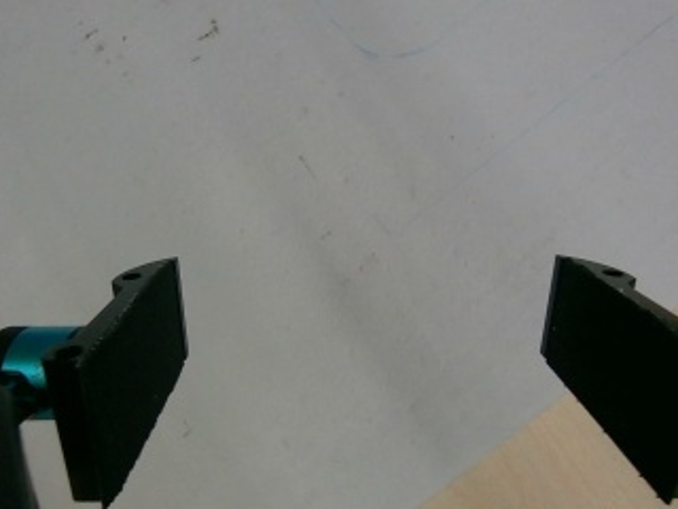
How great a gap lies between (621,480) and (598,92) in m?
0.21

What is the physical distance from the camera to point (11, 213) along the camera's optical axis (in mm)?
251

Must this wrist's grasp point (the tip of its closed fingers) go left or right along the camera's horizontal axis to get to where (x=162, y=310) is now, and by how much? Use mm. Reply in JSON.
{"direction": "left", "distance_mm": 39}

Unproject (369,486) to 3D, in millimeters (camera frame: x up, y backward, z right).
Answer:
(-122, -244, 16)

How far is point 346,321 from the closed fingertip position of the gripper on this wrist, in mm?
141

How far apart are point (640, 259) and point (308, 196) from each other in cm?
18.5

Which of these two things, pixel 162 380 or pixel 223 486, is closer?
pixel 162 380

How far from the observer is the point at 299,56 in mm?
262

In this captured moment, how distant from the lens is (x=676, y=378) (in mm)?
71

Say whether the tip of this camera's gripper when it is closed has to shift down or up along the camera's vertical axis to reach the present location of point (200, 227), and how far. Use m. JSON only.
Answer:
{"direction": "up", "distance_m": 0.021}

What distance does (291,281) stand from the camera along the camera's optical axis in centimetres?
25.2

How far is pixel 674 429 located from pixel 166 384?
0.09 m

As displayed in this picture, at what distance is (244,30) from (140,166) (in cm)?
9.9

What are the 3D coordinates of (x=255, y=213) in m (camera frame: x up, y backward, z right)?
(0.023, -0.254, -0.047)

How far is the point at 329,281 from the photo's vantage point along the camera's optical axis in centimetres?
25.2

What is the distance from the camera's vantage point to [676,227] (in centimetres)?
26.0

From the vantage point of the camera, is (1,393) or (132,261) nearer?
(1,393)

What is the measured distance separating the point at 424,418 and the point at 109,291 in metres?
0.18

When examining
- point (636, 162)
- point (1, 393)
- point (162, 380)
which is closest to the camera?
point (1, 393)

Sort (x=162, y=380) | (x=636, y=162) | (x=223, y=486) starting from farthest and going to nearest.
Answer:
1. (x=636, y=162)
2. (x=223, y=486)
3. (x=162, y=380)

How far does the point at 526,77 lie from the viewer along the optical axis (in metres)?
0.26

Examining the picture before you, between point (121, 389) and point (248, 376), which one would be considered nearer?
point (121, 389)

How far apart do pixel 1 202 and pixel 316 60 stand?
19.8 cm

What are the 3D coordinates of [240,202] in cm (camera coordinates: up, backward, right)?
(2.9, -25.5, -5.5)

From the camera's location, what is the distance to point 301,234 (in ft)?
0.83

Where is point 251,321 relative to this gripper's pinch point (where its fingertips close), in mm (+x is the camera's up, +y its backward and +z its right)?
(-30, -137, -51)

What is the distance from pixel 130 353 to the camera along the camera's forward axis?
0.08 metres
